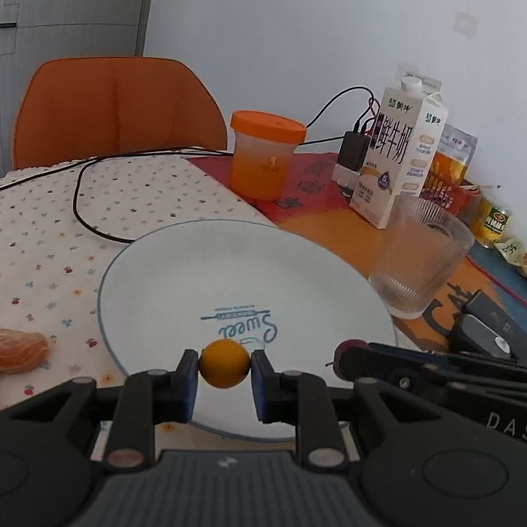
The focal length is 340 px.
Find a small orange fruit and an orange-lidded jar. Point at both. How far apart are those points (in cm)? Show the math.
Small orange fruit: pixel (224, 364), depth ≈ 13.3 cm
Orange-lidded jar: pixel (265, 160), depth ≈ 42.5 cm
Difference in the image plane ≈ 19.2 cm
Depth difference = 42.5 - 13.3 = 29.2 cm
Total distance = sqrt(difference in the image plane^2 + depth difference^2) = sqrt(19.2^2 + 29.2^2) = 34.9 cm
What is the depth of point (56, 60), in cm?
53.7
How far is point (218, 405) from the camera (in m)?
0.19
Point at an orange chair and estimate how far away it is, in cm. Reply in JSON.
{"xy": [116, 107], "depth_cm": 66.0}
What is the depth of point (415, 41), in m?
0.55
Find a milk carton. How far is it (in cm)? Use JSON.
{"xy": [399, 147], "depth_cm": 39.1}
